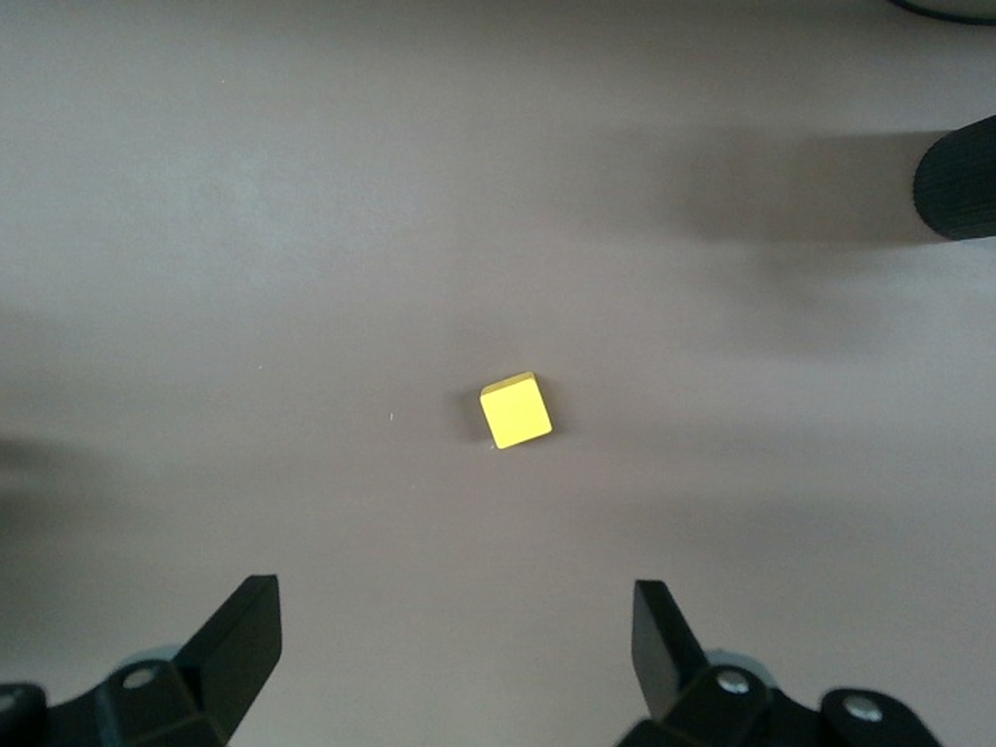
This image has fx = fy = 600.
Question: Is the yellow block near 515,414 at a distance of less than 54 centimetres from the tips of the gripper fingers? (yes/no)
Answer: Yes.

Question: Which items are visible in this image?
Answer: A yellow cube, two black gripper fingers, a dark rounded object at the right edge, a partly visible dark-rimmed object in the upper right corner, and a grey surface are visible.

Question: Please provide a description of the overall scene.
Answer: A yellow cube rests on a plain, light grey surface between soft shadows. Two black gripper fingers with visible metal fasteners extend into view from the bottom corners. A dark, rounded object is partly visible at the right edge, and part of another dark-rimmed object appears in the upper right corner.

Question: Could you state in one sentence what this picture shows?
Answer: The picture shows a yellow cube on a plain grey surface, with the two black fingers of a gripper visible in the foreground.

